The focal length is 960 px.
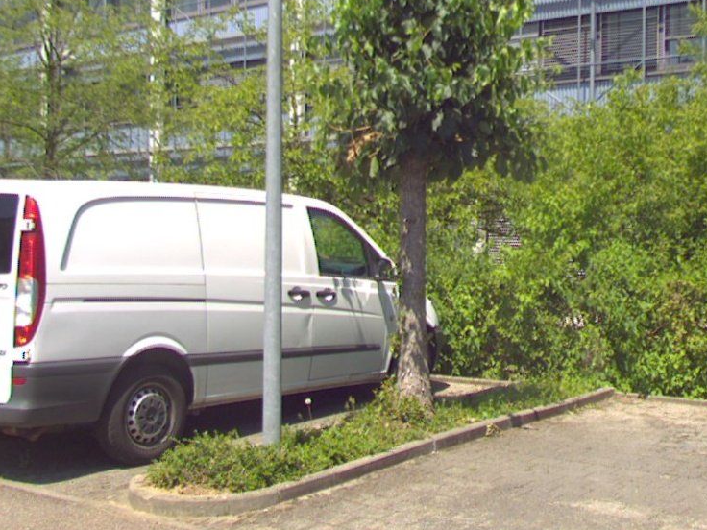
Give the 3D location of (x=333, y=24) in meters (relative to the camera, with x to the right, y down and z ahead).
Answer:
(-0.14, -1.72, 7.01)

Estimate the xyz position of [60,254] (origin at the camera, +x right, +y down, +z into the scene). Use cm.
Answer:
(-179, -7, 603)

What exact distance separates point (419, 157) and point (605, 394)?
10.2 ft

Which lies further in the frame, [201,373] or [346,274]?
[346,274]

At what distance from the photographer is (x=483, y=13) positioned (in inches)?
267

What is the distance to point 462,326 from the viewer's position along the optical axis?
33.3 feet

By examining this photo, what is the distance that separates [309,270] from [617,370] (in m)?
3.42

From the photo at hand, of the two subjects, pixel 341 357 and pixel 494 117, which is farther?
pixel 341 357

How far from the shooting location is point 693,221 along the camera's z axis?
9.90 m

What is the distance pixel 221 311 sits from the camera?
22.9 feet

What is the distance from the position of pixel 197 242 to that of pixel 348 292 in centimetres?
170

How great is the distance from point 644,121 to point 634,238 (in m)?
1.50

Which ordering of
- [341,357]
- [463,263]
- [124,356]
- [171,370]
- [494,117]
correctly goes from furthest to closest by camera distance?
[463,263]
[341,357]
[494,117]
[171,370]
[124,356]

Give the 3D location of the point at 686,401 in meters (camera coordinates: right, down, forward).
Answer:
(2.99, 1.19, 8.47)

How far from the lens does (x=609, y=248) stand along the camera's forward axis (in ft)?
35.3

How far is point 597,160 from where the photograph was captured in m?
10.9

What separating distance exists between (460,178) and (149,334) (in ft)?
8.26

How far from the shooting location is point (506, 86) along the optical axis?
7109mm

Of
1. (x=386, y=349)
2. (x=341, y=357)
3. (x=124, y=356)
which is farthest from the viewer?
(x=386, y=349)

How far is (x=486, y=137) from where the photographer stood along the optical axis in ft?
23.8

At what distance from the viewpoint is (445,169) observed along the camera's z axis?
7.26 metres

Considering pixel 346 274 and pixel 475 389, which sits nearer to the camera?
pixel 346 274

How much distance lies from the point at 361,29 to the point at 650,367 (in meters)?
4.20
